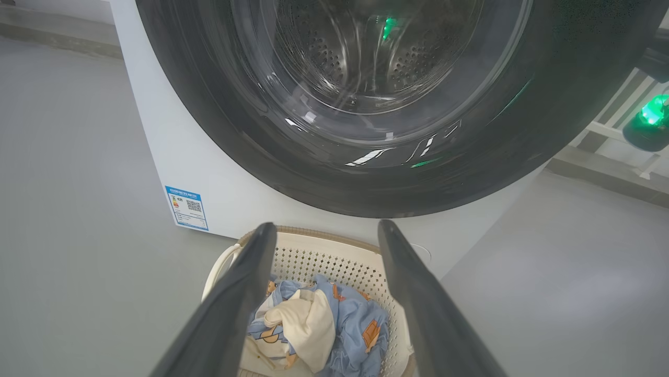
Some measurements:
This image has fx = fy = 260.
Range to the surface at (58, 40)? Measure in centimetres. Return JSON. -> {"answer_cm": 102.5}
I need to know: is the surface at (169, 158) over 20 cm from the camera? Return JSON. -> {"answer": true}
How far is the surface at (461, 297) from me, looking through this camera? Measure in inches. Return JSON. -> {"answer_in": 22.5}
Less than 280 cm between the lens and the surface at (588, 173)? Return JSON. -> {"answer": true}
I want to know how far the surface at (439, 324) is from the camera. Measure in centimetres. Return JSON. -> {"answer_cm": 7.2}
